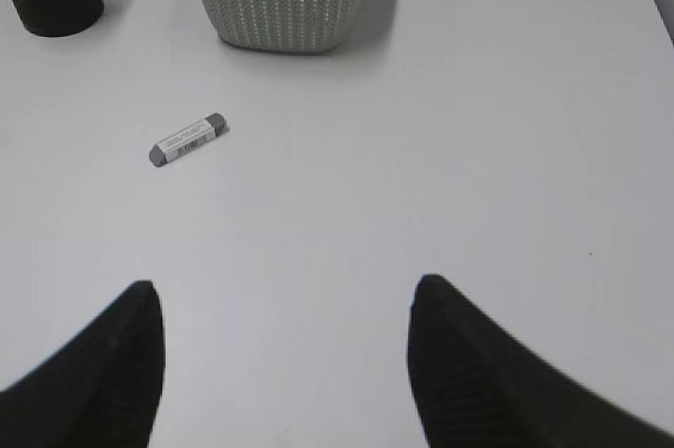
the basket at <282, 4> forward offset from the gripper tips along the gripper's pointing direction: 39.3 cm
